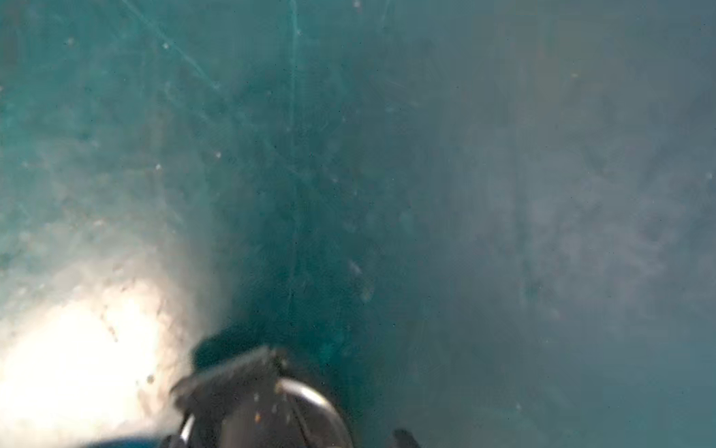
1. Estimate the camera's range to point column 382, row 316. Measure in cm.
I'd say 10.6 centimetres.
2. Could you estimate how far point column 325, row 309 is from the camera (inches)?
About 4.1 inches.
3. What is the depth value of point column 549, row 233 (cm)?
It's roughly 11.0 centimetres from the lens.
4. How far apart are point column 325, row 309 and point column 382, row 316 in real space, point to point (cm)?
Around 1.3 centimetres, point to point.
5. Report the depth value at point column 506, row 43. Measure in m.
Roughly 0.101 metres.
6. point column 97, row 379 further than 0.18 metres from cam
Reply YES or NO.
NO
